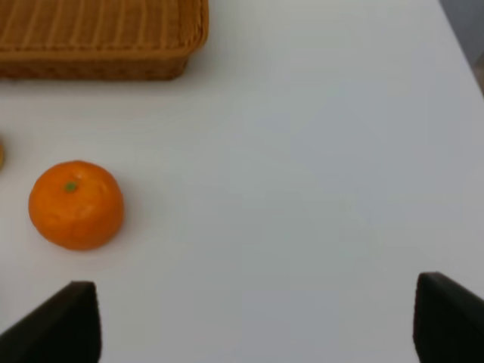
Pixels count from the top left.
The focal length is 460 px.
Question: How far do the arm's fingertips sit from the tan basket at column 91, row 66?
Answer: ~39.1 cm

